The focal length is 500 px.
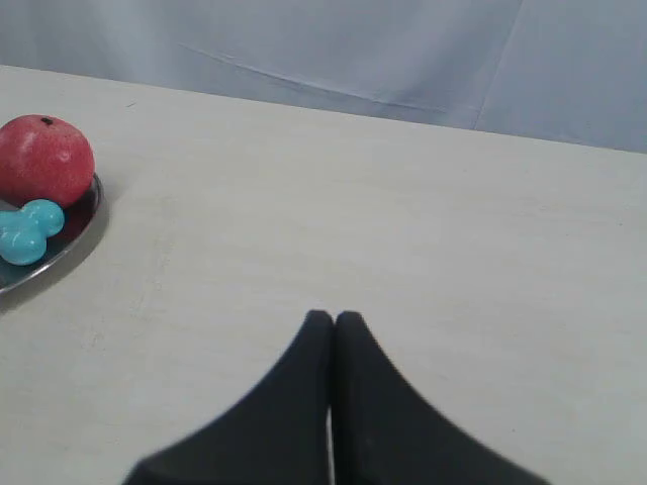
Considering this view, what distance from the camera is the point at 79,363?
0.319 metres

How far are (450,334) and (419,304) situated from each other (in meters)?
0.034

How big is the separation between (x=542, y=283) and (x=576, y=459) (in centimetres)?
15.3

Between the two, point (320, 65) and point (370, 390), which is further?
point (320, 65)

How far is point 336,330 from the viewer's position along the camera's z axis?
0.342 ft

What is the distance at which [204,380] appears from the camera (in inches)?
12.35

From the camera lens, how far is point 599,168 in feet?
1.887

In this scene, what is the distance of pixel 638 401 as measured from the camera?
0.320 metres

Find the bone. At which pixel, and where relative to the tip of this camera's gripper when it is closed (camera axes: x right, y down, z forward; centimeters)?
[25,235], offset (-21.2, -2.4, 23.8)

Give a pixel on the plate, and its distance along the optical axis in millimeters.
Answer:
(60, 253), 374 millimeters

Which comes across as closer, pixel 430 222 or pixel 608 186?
pixel 430 222

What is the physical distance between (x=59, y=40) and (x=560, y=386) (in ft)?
3.162

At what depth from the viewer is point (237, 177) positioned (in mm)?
515

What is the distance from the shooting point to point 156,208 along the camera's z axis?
1.515 feet

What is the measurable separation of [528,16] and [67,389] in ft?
2.715

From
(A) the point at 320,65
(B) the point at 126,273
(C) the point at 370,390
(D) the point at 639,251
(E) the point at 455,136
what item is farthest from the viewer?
(A) the point at 320,65

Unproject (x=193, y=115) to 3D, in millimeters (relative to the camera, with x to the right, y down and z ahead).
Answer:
(-163, -135, 631)

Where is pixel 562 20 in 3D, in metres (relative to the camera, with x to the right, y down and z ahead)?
(0.385, -0.324, 0.808)

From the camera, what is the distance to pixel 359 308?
14.61 inches
